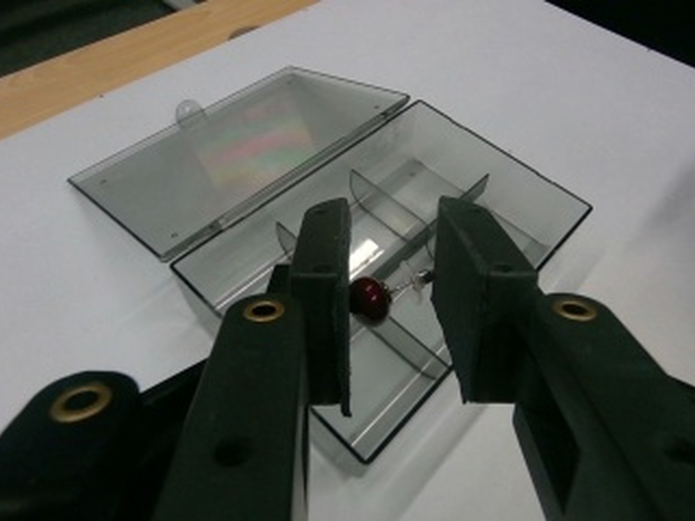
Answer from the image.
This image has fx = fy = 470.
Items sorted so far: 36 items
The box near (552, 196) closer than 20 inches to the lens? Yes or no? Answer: Yes.
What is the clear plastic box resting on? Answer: A white surface
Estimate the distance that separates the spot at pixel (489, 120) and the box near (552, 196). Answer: Approx. 4.8 inches.
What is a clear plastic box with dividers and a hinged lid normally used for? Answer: It is normally used for storing and sorting small items in separate compartments.
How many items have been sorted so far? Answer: 36 items
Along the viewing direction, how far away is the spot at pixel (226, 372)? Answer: Approx. 2.5 inches.
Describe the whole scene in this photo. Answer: Two dark gripper fingers reach in from the bottom of the view, with a small shiny dark red bead-like object between their tips. Beyond them, a transparent plastic box with dividers sits with its lid open on a white surface. A strip of light wood is visible at the upper left.
